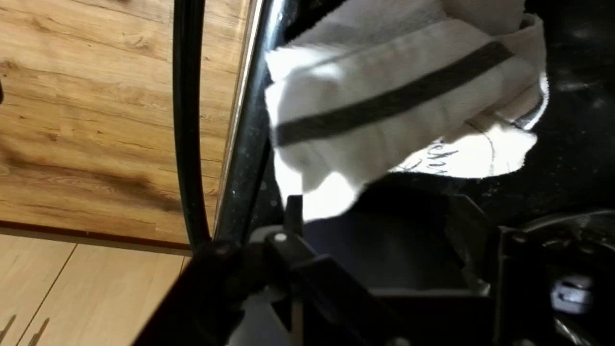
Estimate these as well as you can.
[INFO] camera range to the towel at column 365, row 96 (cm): 18.5
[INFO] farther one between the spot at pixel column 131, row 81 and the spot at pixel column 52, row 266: spot at pixel column 52, row 266
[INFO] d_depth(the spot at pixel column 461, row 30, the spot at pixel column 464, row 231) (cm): 4.6
